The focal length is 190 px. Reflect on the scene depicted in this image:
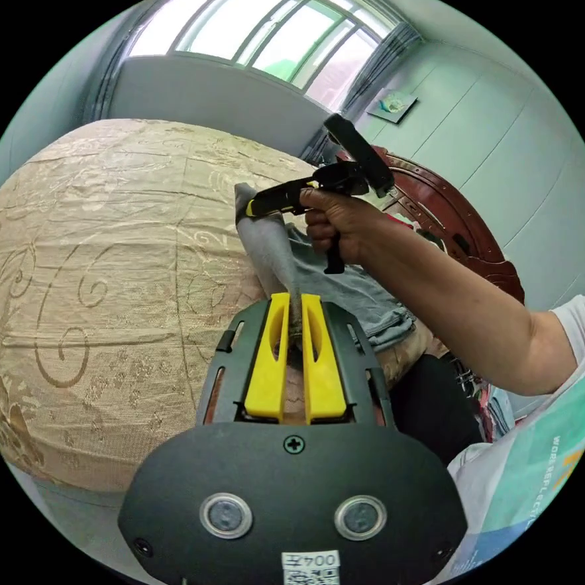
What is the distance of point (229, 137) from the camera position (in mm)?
1048

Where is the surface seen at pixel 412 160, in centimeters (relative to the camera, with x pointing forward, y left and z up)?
(135.7, -118.3, 132.1)

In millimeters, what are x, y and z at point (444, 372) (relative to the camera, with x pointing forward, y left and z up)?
(434, -475, -245)

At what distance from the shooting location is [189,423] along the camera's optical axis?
16.0cm

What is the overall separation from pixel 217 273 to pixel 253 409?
0.294 m

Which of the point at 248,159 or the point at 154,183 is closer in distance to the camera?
the point at 154,183

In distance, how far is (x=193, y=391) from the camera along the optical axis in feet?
0.616

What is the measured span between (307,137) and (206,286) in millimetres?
2638

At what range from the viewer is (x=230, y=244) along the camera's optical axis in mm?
376

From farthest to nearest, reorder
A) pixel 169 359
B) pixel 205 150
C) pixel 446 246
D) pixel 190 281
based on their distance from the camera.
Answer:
pixel 446 246 > pixel 205 150 > pixel 190 281 > pixel 169 359

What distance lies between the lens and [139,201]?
32.1 cm

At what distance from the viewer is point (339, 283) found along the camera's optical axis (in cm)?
45.5

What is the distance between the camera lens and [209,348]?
0.233 meters

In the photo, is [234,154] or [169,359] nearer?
[169,359]

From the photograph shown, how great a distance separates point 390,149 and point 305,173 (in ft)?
3.996

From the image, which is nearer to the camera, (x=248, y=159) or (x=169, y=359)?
(x=169, y=359)

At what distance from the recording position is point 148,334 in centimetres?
19.7

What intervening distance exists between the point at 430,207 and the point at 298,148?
5.912 ft

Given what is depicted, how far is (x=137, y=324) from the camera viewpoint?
0.645 ft

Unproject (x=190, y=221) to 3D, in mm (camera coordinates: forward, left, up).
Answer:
(362, 225, 158)

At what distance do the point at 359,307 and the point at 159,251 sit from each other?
1.480 ft

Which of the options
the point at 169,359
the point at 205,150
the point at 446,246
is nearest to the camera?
the point at 169,359

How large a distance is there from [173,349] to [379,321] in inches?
17.34
